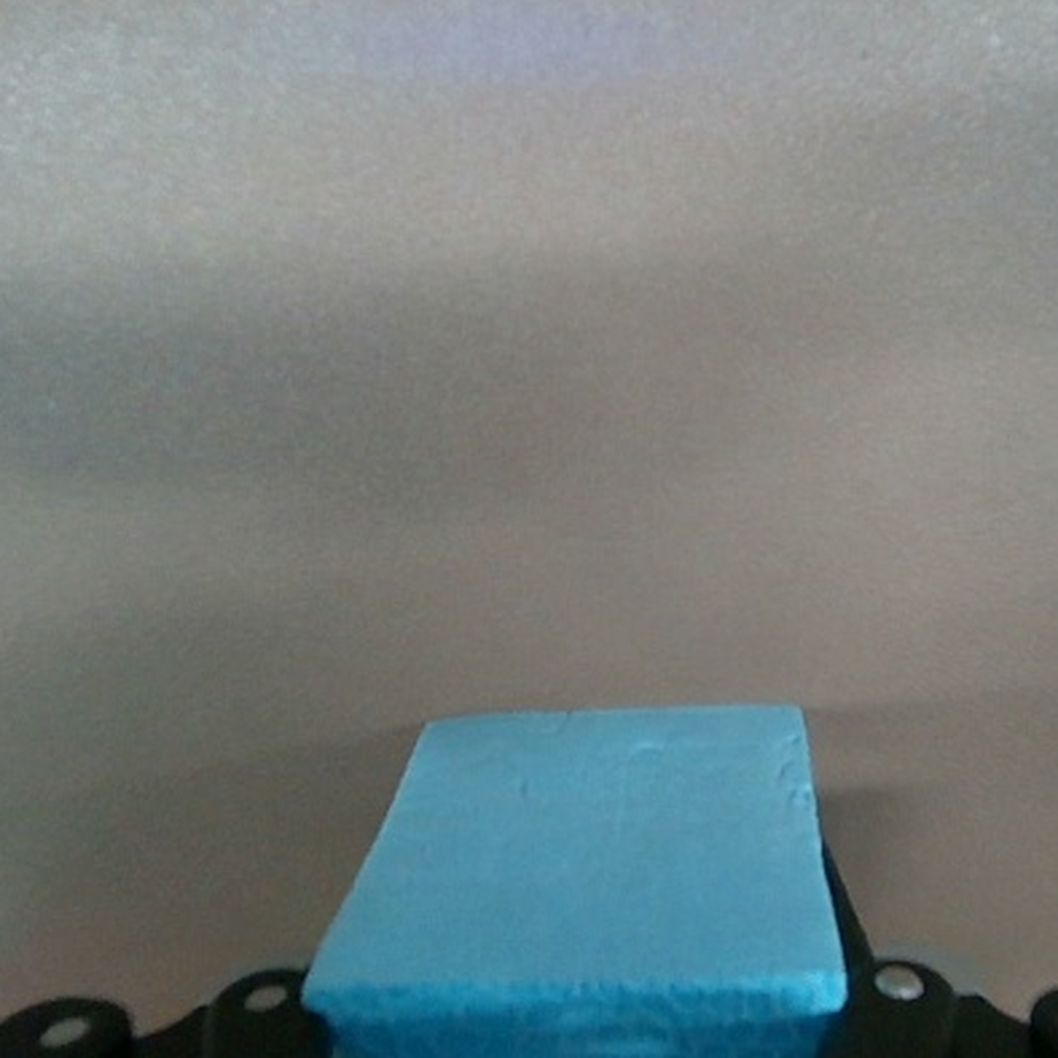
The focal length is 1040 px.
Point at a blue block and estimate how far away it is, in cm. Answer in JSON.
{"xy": [581, 943], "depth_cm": 11.5}
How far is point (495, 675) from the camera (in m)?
0.16
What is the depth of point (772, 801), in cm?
13.9
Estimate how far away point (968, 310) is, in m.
0.14
